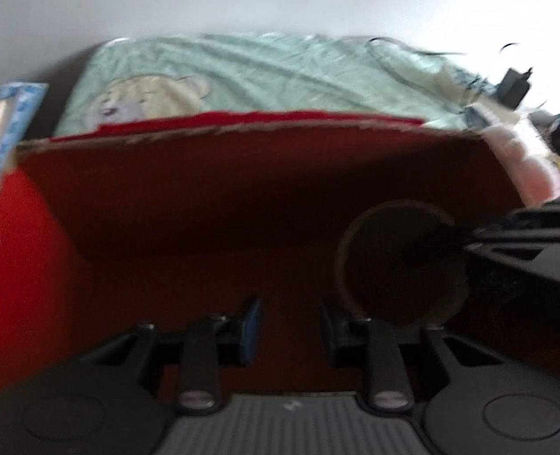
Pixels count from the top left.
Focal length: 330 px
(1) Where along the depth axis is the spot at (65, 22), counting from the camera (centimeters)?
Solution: approximately 35.8 centimetres
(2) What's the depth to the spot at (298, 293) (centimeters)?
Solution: approximately 24.9 centimetres
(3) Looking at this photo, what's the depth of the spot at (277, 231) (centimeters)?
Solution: approximately 24.5 centimetres
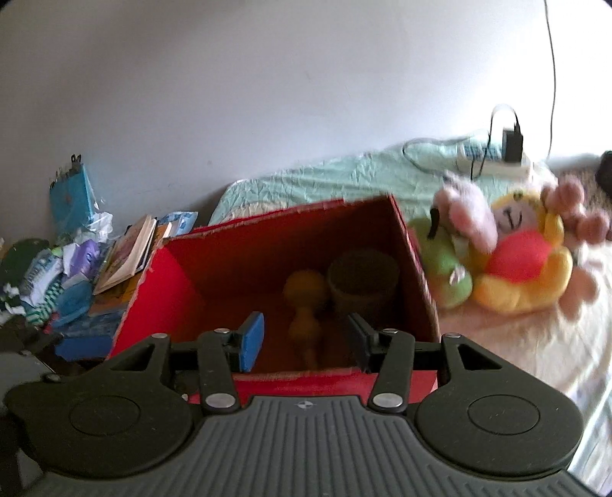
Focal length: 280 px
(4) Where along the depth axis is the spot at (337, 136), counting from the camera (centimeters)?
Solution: approximately 63.8 centimetres
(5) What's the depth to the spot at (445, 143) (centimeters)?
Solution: approximately 60.8 centimetres
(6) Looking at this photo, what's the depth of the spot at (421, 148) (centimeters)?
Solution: approximately 61.3 centimetres
